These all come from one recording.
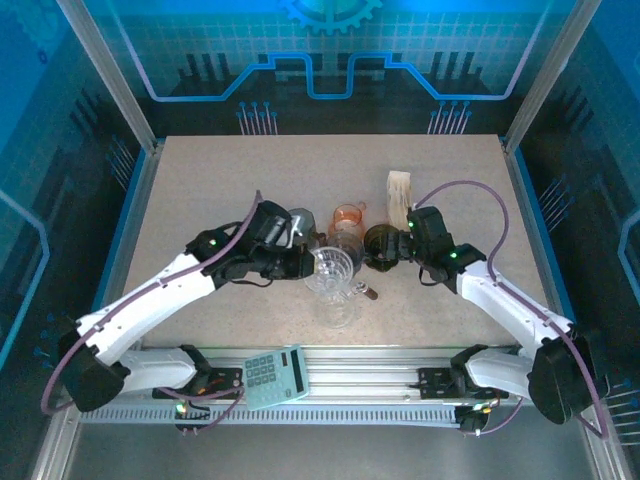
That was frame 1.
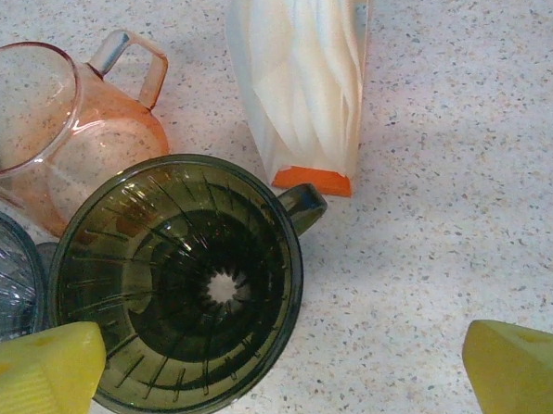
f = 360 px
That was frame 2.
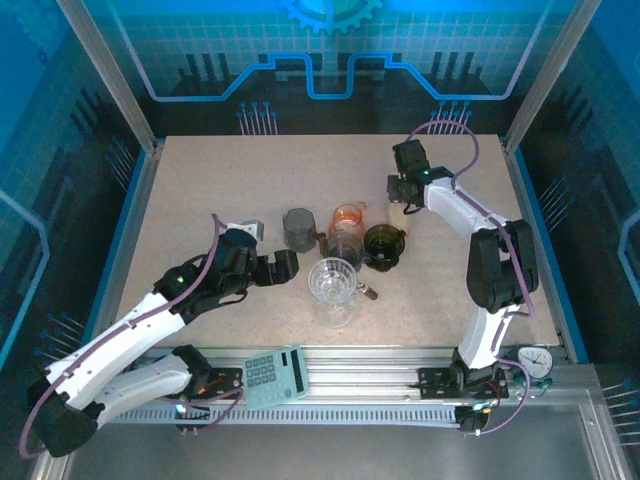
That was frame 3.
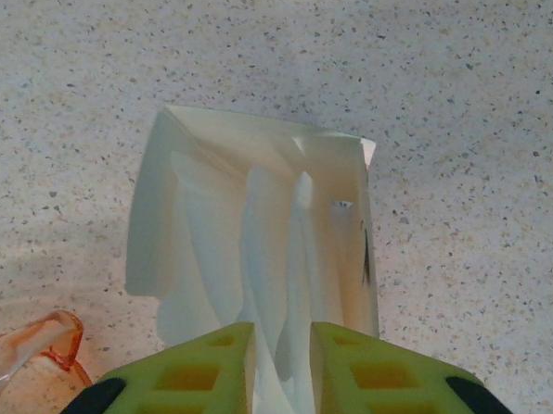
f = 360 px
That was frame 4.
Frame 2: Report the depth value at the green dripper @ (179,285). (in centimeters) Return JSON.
{"result_cm": 20.6}
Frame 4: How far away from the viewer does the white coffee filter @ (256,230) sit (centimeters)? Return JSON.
{"result_cm": 19.1}
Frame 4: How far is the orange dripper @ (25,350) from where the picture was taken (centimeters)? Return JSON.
{"result_cm": 13.9}
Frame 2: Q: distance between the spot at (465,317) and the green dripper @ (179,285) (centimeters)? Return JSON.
{"result_cm": 16.3}
